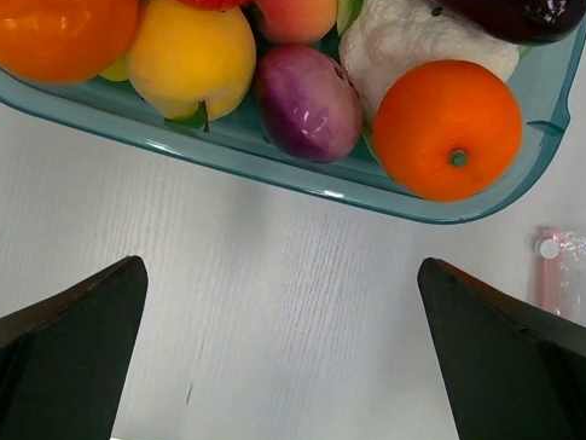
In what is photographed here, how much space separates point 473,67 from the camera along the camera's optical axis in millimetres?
234

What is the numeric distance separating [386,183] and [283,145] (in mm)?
67

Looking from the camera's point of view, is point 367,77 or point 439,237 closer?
point 367,77

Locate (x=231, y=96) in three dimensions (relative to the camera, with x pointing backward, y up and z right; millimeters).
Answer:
(-278, 74, -37)

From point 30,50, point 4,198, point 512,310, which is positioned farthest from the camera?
point 4,198

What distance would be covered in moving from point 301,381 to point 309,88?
21.5cm

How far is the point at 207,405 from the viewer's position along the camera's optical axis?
349 mm

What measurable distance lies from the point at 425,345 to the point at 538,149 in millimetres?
170

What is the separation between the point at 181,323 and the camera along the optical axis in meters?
0.341

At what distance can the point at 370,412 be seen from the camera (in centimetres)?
36.5

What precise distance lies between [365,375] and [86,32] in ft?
0.968

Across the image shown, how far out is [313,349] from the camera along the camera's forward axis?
0.355m

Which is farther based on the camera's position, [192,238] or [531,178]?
[192,238]

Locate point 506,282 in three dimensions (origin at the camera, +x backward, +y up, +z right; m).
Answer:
(-0.370, -0.049, 0.168)

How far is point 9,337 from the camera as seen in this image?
0.083 meters

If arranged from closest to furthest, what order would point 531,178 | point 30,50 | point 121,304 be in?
point 121,304
point 30,50
point 531,178

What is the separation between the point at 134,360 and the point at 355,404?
0.168 metres

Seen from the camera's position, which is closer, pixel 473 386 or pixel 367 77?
pixel 473 386

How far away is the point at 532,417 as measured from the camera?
8.4cm

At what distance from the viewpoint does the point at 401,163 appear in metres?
0.245

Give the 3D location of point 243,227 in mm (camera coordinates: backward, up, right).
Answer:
(-340, -6, -36)

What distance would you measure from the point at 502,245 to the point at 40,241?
340 millimetres

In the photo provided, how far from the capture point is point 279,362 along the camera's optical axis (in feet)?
1.158
